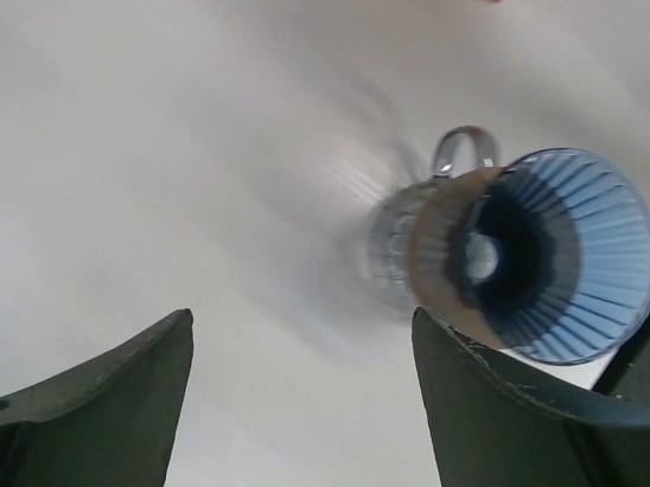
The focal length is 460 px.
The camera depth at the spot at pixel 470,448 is 9.8 centimetres.
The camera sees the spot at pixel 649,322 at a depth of 39.5 centimetres.
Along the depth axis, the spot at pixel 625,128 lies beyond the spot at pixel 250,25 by 5.7 centimetres.
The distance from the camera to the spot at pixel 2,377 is 29.8 centimetres.
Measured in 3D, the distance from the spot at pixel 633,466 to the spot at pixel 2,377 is 35.8 centimetres.
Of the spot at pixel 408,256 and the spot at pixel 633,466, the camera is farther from the spot at pixel 408,256.
